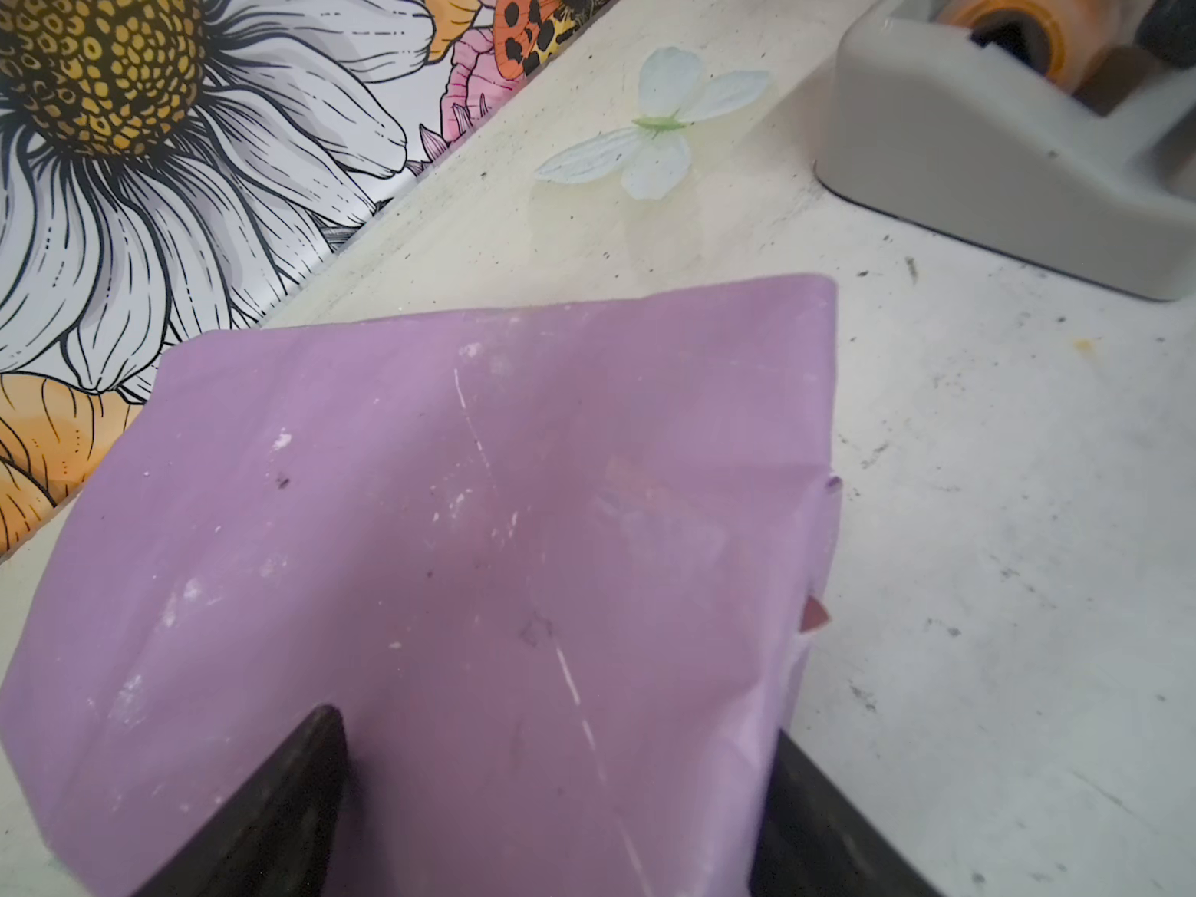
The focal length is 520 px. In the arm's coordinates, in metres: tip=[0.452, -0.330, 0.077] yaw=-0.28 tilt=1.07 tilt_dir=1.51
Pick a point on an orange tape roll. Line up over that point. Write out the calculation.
Orange tape roll: pixel (1056, 36)
Going straight down, the gripper lands at: (535, 743)
Gap right in the image ≈ 0.148 m
Gap up in the image ≈ 0.154 m
Image right, in the arm's axes = (cos(yaw), sin(yaw)) = (cos(-0.28), sin(-0.28)) = (0.961, -0.276)
Image up, in the arm's axes = (-sin(yaw), cos(yaw)) = (0.276, 0.961)
Move = gap right × image right + gap up × image up = 0.148 × (0.961, -0.276) + 0.154 × (0.276, 0.961) = (0.185, 0.107) m
Goal = tip + move = (0.452, -0.330) + (0.185, 0.107) = (0.637, -0.223) m
Length of the move = √(0.185² + 0.107²) = 0.214 m
Lined up before the move (within 0.02 m)? 0.214 ≥ 0.02, so no
